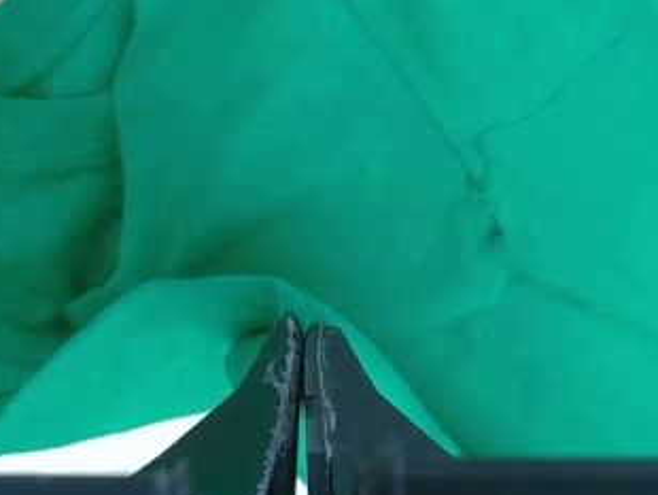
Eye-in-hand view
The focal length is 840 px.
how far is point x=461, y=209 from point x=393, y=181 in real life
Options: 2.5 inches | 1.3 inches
1.3 inches
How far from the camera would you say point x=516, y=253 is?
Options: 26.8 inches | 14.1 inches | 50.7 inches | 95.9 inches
14.1 inches
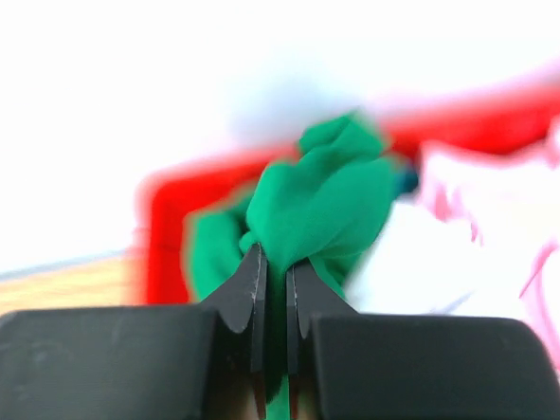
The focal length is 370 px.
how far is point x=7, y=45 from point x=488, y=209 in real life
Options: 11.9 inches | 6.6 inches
11.9 inches
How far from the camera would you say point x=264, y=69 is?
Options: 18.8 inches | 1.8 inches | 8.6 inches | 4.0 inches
8.6 inches
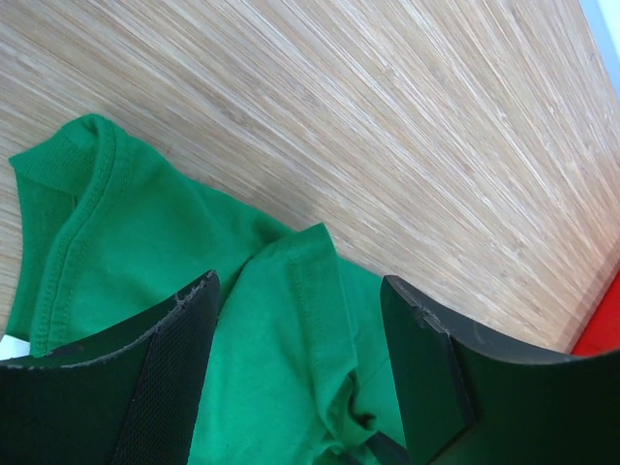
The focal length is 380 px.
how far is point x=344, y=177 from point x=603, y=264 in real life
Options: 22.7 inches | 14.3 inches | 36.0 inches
14.3 inches
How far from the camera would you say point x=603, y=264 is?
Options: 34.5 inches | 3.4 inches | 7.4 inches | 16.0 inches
16.0 inches
